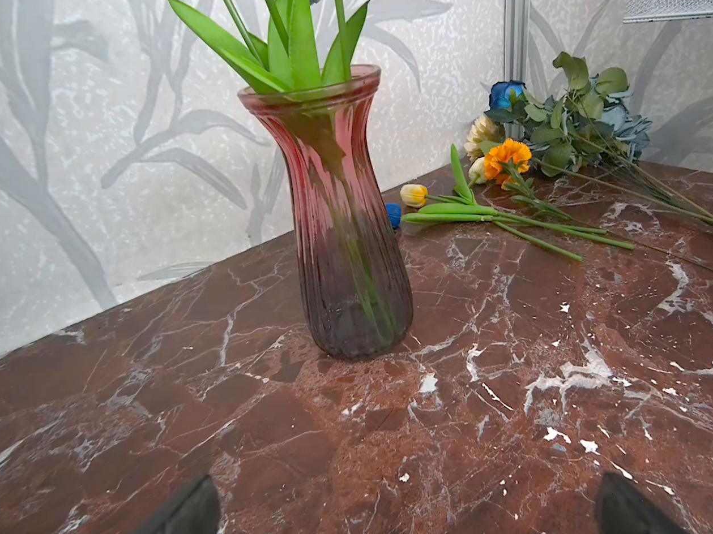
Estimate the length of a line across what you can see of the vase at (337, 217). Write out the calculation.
Actual span ≈ 20.7 cm
Edge pixels: (311, 90), (366, 357)
Span in the image = sqrt((366 - 311)^2 + (357 - 90)^2) = 273 px
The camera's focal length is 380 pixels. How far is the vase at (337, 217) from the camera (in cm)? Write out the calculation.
Depth = focal length * actual span / span in the image = 380 * 20.7 / 273 = 28.8 cm
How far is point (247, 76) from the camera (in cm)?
23.1
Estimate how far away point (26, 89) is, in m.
0.41
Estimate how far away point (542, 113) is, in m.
0.62
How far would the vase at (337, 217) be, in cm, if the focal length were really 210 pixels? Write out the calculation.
Depth = focal length * actual span / span in the image = 210 * 20.7 / 273 = 15.9 cm
